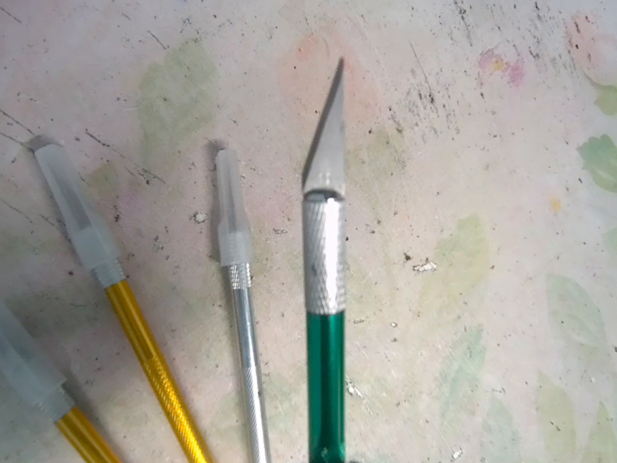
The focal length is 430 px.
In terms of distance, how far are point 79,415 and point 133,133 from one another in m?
0.091

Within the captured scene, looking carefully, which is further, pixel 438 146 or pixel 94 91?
pixel 438 146

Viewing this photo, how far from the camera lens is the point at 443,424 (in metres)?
0.185

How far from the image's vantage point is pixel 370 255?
0.592ft

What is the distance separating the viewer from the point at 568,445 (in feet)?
0.665

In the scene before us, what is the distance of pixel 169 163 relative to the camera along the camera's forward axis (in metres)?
0.162

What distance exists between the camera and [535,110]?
20.9 centimetres

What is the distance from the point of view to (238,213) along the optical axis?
0.160 meters

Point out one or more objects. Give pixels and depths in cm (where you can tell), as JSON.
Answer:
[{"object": "whitish protective cap", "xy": [232, 208], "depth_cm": 15.9}, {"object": "green carving knife", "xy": [326, 369]}]

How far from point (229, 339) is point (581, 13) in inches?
9.26

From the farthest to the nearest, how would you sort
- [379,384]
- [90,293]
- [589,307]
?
[589,307] → [379,384] → [90,293]

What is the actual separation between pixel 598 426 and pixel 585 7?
0.664ft

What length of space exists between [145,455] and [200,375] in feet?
0.098

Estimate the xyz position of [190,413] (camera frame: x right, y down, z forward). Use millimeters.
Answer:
(-42, 61, 159)

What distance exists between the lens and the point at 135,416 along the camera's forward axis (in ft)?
0.506

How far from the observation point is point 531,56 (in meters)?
0.211

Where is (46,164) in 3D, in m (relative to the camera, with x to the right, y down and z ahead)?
(-0.083, -0.020, 0.142)

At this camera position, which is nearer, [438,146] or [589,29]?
[438,146]
